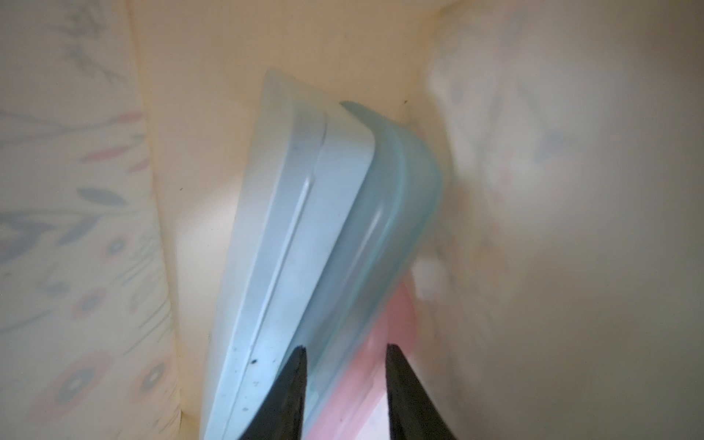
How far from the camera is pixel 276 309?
0.101 meters

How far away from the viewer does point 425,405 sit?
2.60 inches

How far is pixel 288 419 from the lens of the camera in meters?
0.066

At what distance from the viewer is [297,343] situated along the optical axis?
111 mm

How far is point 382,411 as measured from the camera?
14.7 cm

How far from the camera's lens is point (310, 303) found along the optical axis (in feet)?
0.346

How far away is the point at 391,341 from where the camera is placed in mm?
130

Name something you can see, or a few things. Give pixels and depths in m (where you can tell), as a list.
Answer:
- pink pencil case (398, 324)
- teal pencil case (384, 213)
- pale pencil case (300, 229): 0.089 m

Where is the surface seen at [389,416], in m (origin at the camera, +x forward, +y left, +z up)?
(0.089, -0.015, -0.066)

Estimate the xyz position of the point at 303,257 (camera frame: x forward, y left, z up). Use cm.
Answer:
(9.4, 1.6, -1.4)

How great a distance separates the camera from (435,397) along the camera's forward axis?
0.429ft
